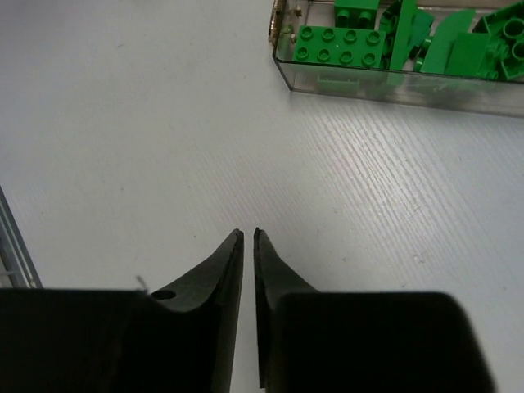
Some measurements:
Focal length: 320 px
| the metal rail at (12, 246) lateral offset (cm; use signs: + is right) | -27.0 |
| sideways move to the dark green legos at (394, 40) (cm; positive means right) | 10.0 |
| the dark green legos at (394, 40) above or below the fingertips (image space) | above |
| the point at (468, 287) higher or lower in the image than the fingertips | lower |
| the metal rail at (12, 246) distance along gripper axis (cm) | 9.9 |
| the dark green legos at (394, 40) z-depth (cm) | 22.8 |
